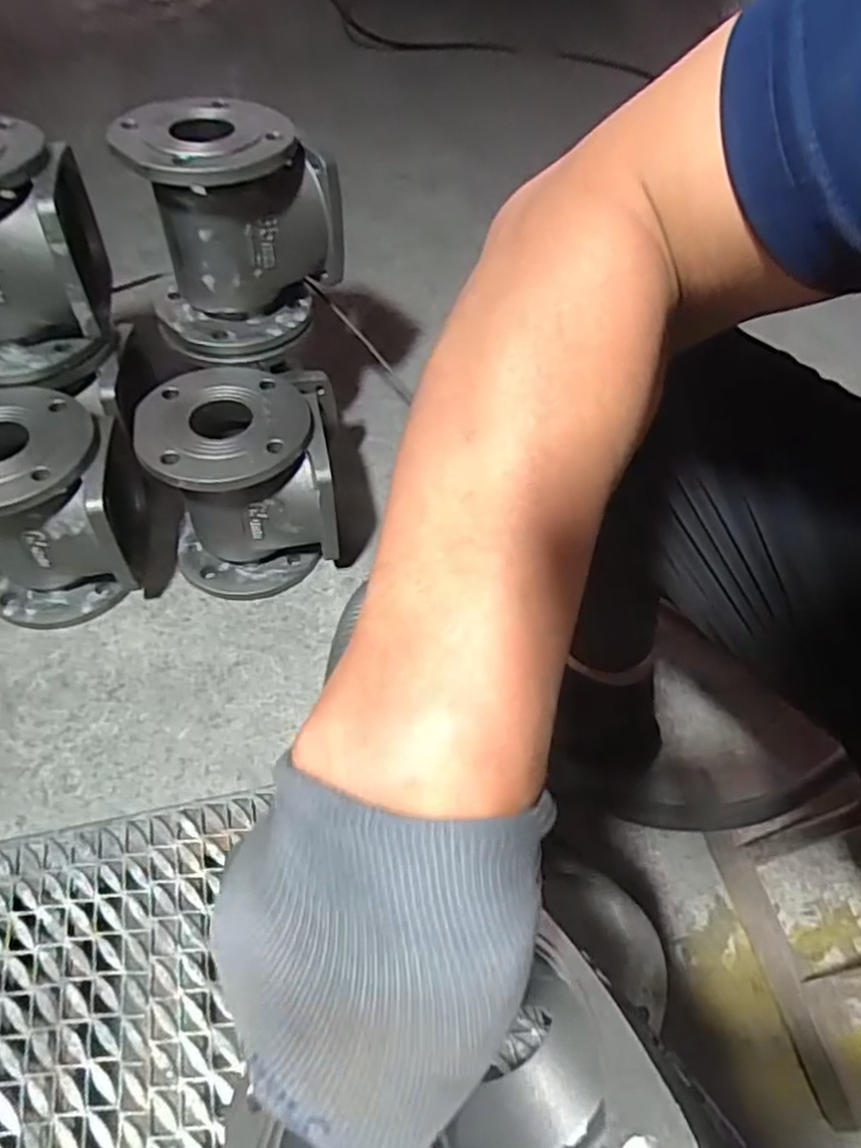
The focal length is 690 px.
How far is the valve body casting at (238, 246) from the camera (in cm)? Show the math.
Endpoints: (221, 96), (221, 363)
Actual size ≈ 28.3 cm
Size in the image = 363 - 96 = 267 px
Distance from the camera = focal length * actual size / size in the image = 690 * 28.3 / 267 = 73.1 cm
